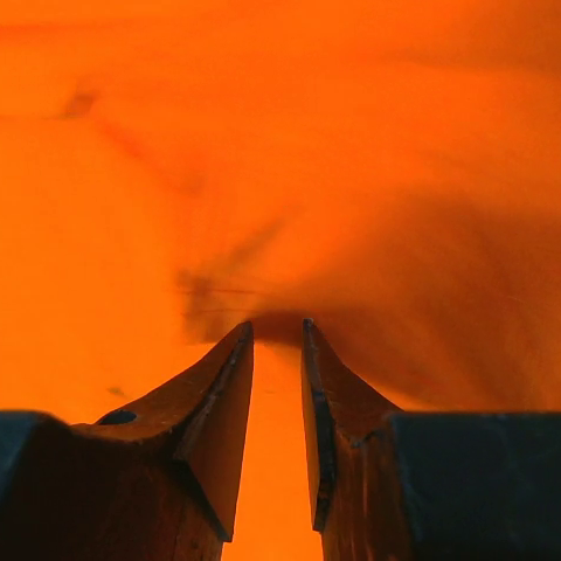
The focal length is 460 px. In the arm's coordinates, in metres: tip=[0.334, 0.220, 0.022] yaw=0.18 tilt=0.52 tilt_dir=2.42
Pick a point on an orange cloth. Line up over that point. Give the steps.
Orange cloth: at (421, 175)
Where the gripper would land: (280, 328)
Offset right in the picture ≈ 0.040 m
Offset up in the picture ≈ 0.056 m
Picture right, in the arm's axes = (cos(yaw), sin(yaw)) = (cos(0.18), sin(0.18)) = (0.984, 0.179)
Picture up, in the arm's axes = (-sin(yaw), cos(yaw)) = (-0.179, 0.984)
Move = offset right × picture right + offset up × picture up = 0.040 × (0.984, 0.179) + 0.056 × (-0.179, 0.984) = (0.029, 0.062) m
Target = tip + move = (0.334, 0.220) + (0.029, 0.062) = (0.363, 0.282) m
Distance to move = √(0.029² + 0.062²) = 0.068 m
Lined up already (within 0.02 m)? 0.068 ≥ 0.02, so no
